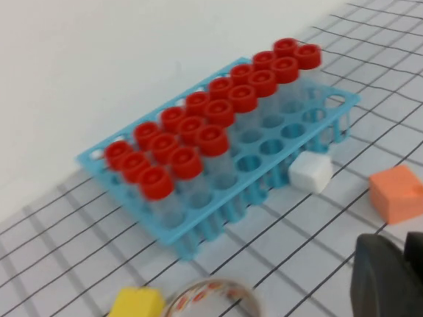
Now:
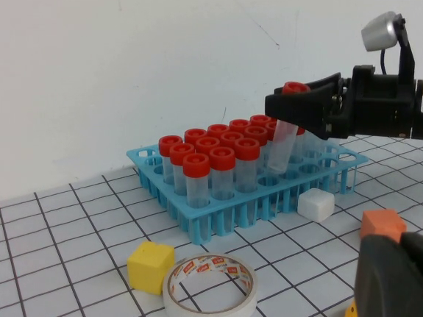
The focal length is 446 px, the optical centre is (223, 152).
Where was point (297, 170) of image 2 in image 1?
[280, 136]
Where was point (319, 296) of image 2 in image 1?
[340, 301]
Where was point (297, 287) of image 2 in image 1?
[313, 295]
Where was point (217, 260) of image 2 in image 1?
[213, 285]
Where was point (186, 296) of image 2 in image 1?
out of view
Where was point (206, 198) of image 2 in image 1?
[180, 210]
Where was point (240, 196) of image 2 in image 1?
[220, 196]
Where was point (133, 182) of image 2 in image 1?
[95, 187]
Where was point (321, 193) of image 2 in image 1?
[314, 158]
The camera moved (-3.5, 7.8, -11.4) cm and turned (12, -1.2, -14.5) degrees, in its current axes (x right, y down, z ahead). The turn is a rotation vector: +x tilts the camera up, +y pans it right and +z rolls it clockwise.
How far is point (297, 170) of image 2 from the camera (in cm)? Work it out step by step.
In image 1: (280, 136)
Lens distortion: small
With the camera's turn undone = (280, 136) rotated by (-12, 1.2, 14.5) degrees = (281, 246)
Disparity in y = 246 - 170 = 76 px
Pixels from centre = 246 - 152 = 94 px
Depth = (focal length * move down - pixels from centre * move ahead) / disparity = (446 * 7.8 - 94 * (-11.4)) / 76 = (3478.8 - (-1071.6)) / 76 = 4550.4 / 76 = 59.9 cm
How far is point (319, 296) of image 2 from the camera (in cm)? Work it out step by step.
In image 1: (340, 301)
Lens distortion: small
With the camera's turn undone = (340, 301) rotated by (-12, 1.2, 14.5) degrees = (305, 445)
Disparity in y = 445 - 296 = 149 px
Pixels from centre = 445 - 152 = 293 px
Depth = (focal length * move down - pixels from centre * move ahead) / disparity = (446 * 7.8 - 293 * (-11.4)) / 149 = (3478.8 - (-3340.2)) / 149 = 6819 / 149 = 45.8 cm
